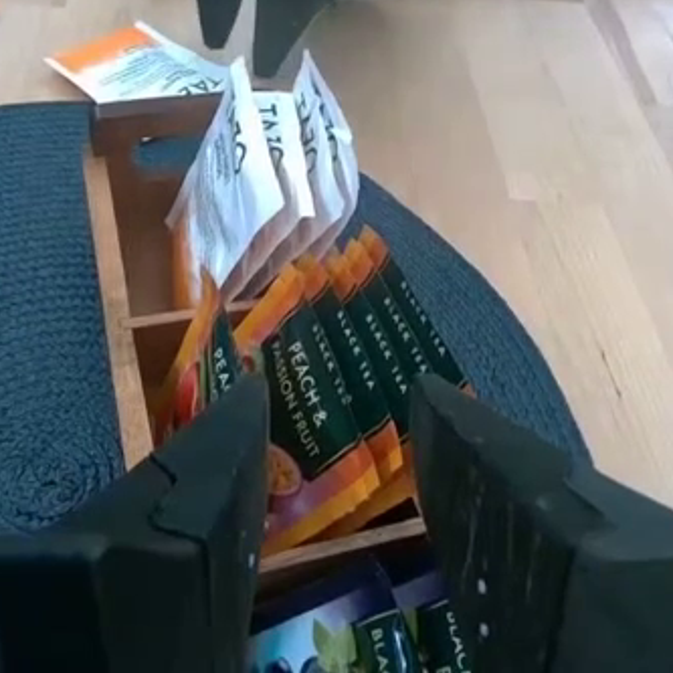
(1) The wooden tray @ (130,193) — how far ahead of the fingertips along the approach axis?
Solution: 15.3cm
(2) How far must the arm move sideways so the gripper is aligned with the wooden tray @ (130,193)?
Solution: left 6.8cm
